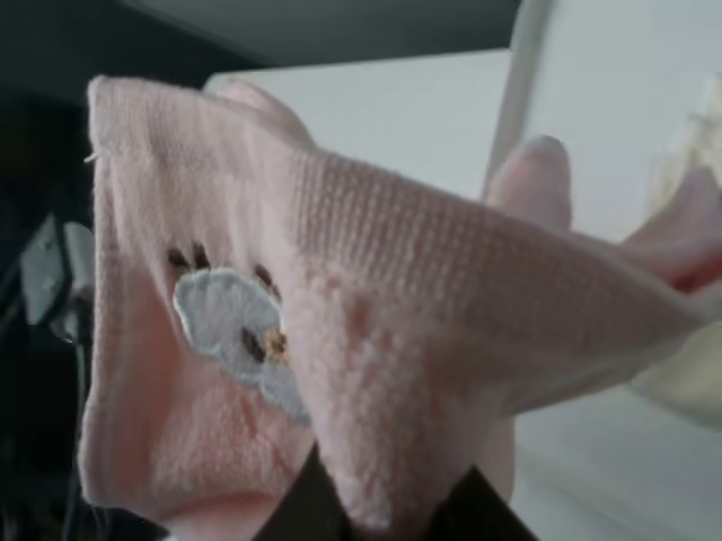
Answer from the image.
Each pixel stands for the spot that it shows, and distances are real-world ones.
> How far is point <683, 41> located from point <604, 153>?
Approximately 0.06 m.
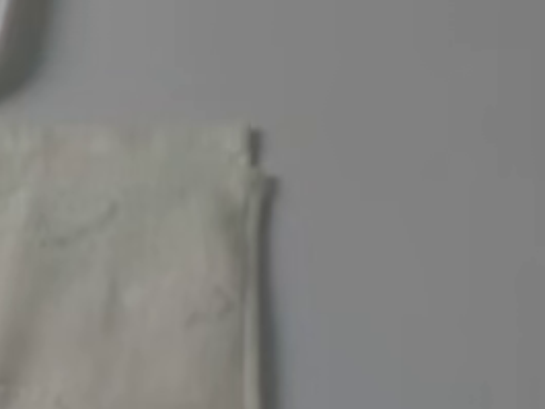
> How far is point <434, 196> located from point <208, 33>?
Approximately 0.13 m.
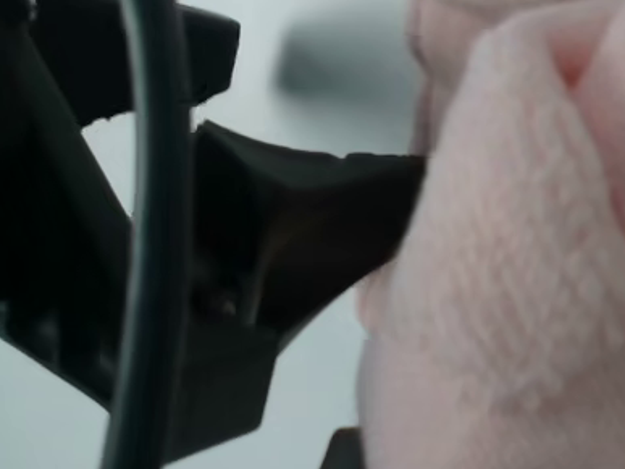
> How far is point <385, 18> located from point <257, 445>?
Approximately 0.14 m.
